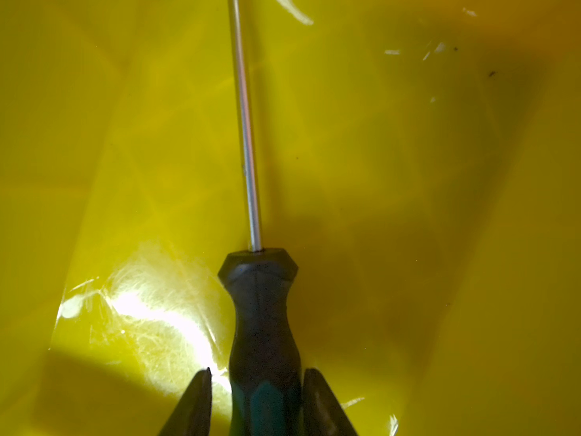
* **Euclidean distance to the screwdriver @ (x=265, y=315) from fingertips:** 0.025 m
